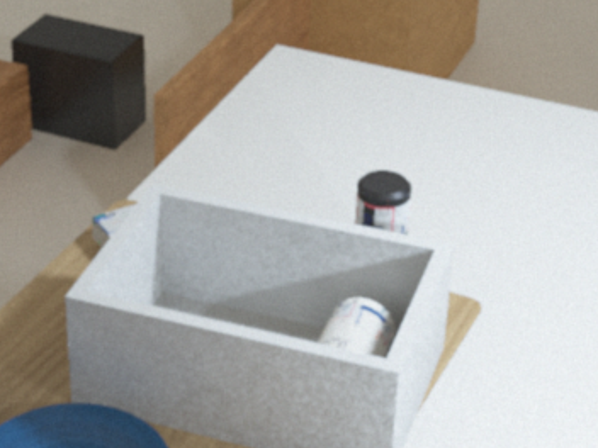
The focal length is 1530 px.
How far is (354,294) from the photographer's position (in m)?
1.47

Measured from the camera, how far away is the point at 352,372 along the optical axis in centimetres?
127.8

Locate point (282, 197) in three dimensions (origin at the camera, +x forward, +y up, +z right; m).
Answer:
(1.711, 0.029, -0.018)

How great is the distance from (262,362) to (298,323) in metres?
0.21

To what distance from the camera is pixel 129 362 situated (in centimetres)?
135.1

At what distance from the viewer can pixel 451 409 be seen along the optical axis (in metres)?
1.42

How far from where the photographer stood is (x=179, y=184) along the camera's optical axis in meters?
1.73

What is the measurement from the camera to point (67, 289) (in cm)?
154.7

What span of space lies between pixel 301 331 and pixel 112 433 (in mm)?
235

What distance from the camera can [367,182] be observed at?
1.48 m

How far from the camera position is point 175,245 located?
150.8cm

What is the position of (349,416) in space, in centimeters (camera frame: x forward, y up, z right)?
(130.4, -16.3, 4.2)

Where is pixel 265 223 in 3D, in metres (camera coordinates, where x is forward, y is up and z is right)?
(1.460, 0.001, -0.032)

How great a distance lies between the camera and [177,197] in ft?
4.84
